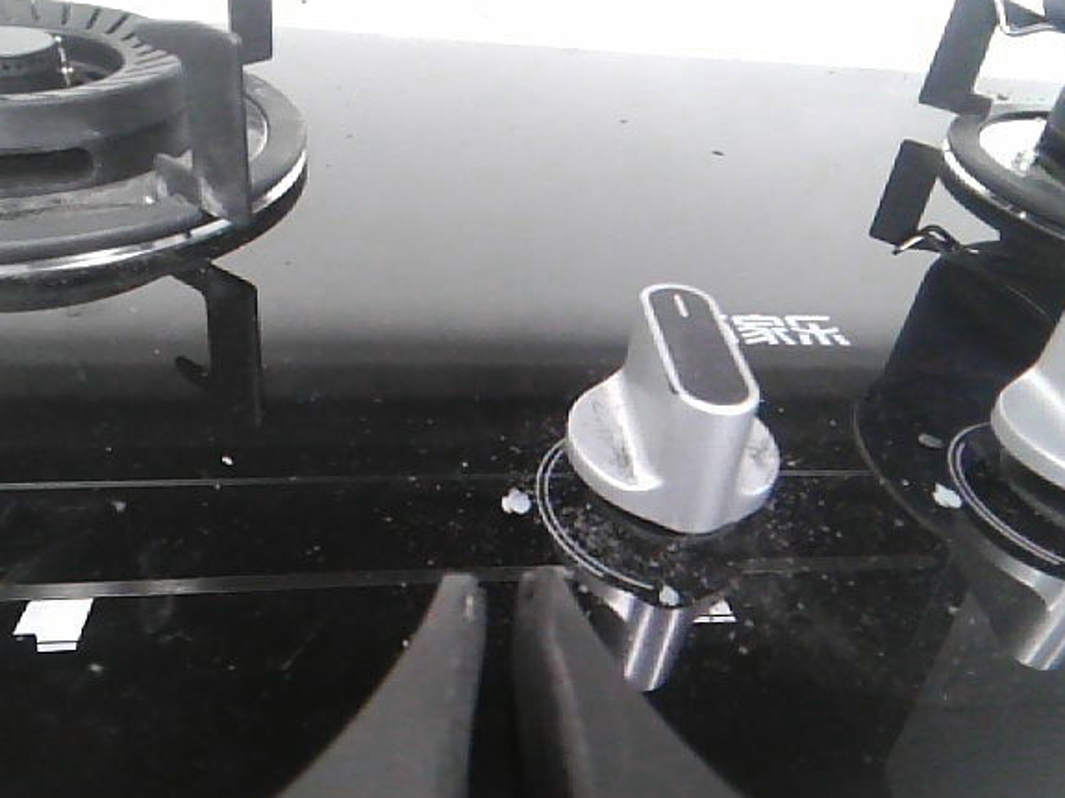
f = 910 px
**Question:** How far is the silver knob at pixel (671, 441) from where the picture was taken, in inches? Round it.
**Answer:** 6 in

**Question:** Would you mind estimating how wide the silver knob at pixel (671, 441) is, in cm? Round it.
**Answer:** 4 cm

